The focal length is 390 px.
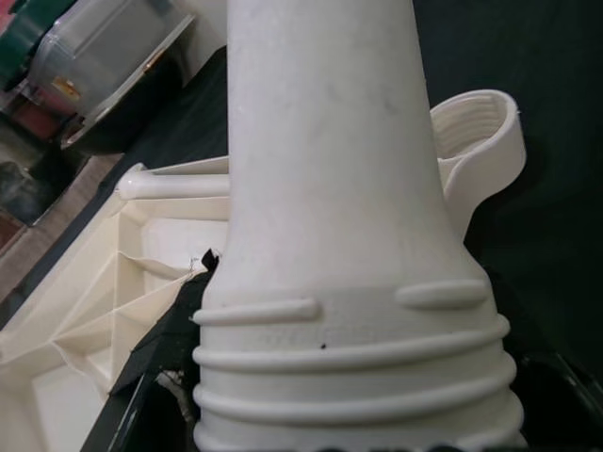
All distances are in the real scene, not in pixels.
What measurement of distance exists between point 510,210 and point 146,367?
0.593 feet

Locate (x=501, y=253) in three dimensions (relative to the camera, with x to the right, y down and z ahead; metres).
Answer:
(0.091, 0.013, 0.178)

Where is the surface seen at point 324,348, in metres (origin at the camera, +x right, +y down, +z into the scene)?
(0.003, 0.018, 0.056)

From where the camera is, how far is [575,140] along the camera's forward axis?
0.19 m

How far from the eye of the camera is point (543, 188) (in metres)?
0.18

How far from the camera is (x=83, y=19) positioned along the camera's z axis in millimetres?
706

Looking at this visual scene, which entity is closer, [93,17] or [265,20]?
[265,20]

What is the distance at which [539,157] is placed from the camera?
195 millimetres

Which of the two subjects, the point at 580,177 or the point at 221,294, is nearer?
the point at 221,294

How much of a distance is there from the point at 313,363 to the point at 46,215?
1139mm

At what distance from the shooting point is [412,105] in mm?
62

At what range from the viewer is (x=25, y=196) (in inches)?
37.88

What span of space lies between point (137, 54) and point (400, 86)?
2.831 feet

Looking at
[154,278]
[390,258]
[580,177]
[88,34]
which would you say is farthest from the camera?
[88,34]

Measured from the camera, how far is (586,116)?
19.3 centimetres

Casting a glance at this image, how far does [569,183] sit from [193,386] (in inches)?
7.34

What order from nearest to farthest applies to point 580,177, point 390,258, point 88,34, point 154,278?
point 390,258
point 580,177
point 154,278
point 88,34

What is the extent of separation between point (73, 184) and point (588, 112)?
1.11m

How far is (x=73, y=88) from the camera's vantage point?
2.658 ft

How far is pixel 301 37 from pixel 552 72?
22.5 cm

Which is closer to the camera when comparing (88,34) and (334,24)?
(334,24)

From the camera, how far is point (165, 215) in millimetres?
428

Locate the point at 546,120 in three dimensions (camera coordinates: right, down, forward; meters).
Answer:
(0.129, -0.057, 0.205)
